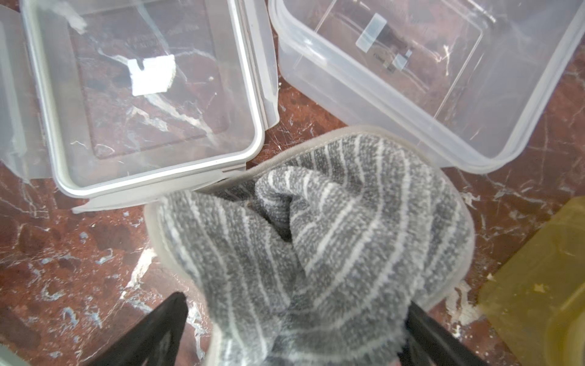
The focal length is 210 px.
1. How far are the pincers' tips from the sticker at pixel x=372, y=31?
approximately 22.1 cm
